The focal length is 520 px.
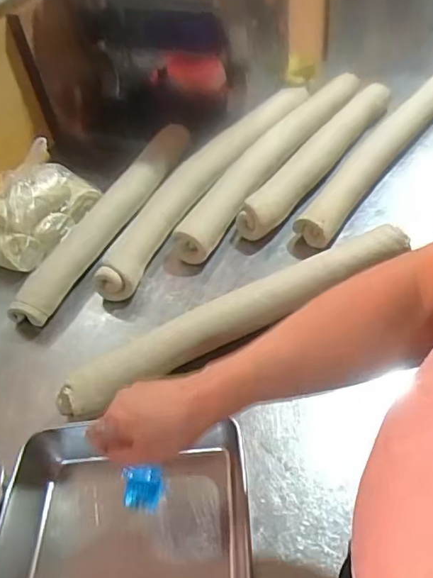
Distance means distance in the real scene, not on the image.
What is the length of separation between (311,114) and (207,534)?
85.5cm

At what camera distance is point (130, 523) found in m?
0.539

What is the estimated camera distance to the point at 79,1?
97.7 centimetres

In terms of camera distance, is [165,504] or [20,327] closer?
[165,504]

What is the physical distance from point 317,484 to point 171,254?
40.7 cm

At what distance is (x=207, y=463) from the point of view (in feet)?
1.852

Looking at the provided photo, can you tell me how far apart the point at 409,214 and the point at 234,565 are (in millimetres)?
611

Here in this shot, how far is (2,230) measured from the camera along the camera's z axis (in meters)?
0.816

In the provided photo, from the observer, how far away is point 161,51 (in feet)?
3.595

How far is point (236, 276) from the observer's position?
79.1 centimetres

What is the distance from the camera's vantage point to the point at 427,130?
3.268 ft

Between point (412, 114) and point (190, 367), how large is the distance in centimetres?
68.0

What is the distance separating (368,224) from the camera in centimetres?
85.0

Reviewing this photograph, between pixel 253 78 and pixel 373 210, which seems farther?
pixel 253 78

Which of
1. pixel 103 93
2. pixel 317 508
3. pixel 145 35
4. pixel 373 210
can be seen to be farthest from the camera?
pixel 103 93

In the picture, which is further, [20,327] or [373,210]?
[373,210]

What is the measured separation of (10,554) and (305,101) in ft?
3.129

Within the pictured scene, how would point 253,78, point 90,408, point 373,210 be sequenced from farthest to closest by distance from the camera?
point 253,78
point 373,210
point 90,408

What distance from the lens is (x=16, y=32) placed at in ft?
2.935

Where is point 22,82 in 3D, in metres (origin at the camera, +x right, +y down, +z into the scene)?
(-0.339, -0.359, 0.946)

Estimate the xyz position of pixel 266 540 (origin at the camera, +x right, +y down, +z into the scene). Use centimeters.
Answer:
(4.9, 25.0, 50.6)

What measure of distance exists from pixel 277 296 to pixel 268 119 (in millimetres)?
497

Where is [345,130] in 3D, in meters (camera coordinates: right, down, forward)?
(0.256, -0.314, 1.044)
